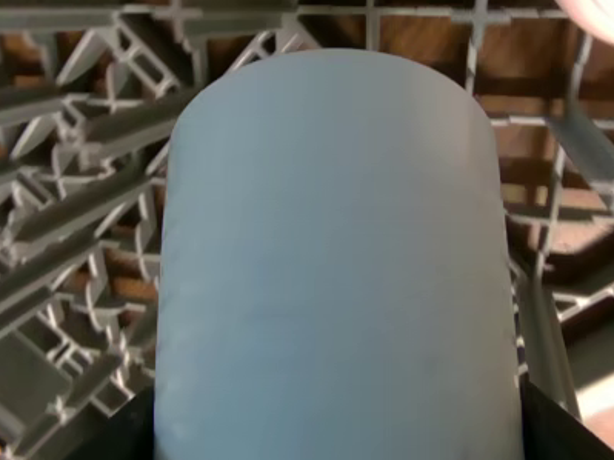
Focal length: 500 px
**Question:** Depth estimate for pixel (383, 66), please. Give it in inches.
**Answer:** roughly 3.2 inches

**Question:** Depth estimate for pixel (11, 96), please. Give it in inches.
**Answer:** roughly 8.5 inches

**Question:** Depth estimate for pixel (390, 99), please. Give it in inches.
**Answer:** roughly 3.2 inches

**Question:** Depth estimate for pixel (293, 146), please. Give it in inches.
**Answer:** roughly 3.0 inches

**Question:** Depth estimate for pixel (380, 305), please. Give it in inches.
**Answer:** roughly 2.8 inches

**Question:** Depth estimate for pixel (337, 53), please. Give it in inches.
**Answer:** roughly 3.2 inches

